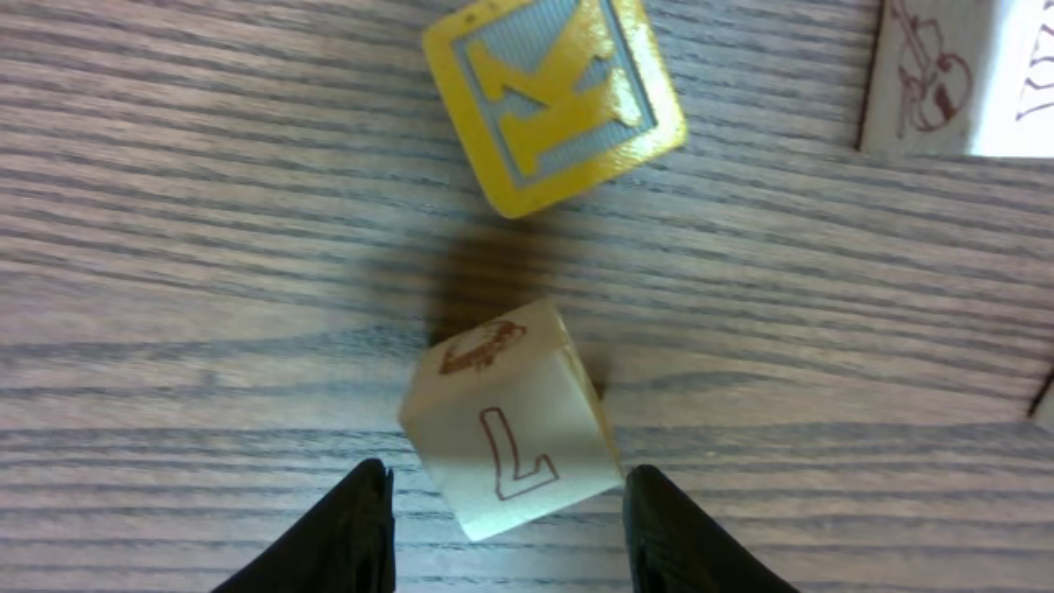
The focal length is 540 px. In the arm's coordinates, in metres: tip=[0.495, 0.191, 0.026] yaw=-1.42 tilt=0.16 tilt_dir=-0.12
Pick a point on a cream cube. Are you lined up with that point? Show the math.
Cream cube: pixel (503, 422)
Spot straight below the gripper: (521, 490)
Error right in the image ≈ -0.004 m
Error up in the image ≈ 0.015 m
Image right, in the arm's axes = (cos(yaw), sin(yaw)) = (cos(-1.42), sin(-1.42)) = (0.150, -0.989)
Image up, in the arm's axes = (-sin(yaw), cos(yaw)) = (0.989, 0.150)
Move = error right · image right + error up · image up = -0.004 · (0.150, -0.989) + 0.015 · (0.989, 0.150) = (0.014, 0.006) m
Target = tip + move = (0.495, 0.191) + (0.014, 0.006) = (0.509, 0.197) m
Length of the move = √(0.014² + 0.006²) = 0.015 m
Lined up (within 0.02 m)? 0.015 < 0.02, so yes
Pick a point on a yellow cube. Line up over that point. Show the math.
Yellow cube: pixel (550, 74)
Spot straight below the gripper: (521, 490)
Error right in the image ≈ 0.003 m
Error up in the image ≈ 0.068 m
Image right, in the arm's axes = (cos(yaw), sin(yaw)) = (cos(-1.42), sin(-1.42)) = (0.150, -0.989)
Image up, in the arm's axes = (-sin(yaw), cos(yaw)) = (0.989, 0.150)
Move = error right · image right + error up · image up = 0.003 · (0.150, -0.989) + 0.068 · (0.989, 0.150) = (0.068, 0.007) m
Target = tip + move = (0.495, 0.191) + (0.068, 0.007) = (0.563, 0.198) m
Length of the move = √(0.068² + 0.007²) = 0.068 m
Lined up to begin with (within 0.02 m)? 0.068 ≥ 0.02, so no
